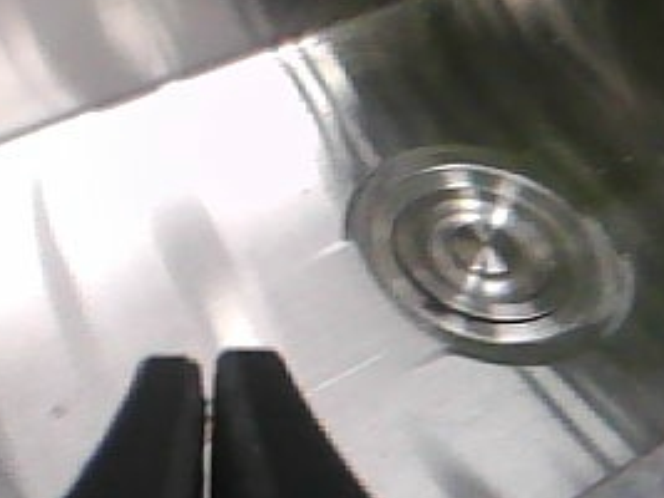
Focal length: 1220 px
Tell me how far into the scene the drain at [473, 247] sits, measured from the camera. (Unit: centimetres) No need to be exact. about 60 centimetres
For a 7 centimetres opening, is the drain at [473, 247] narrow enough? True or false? false
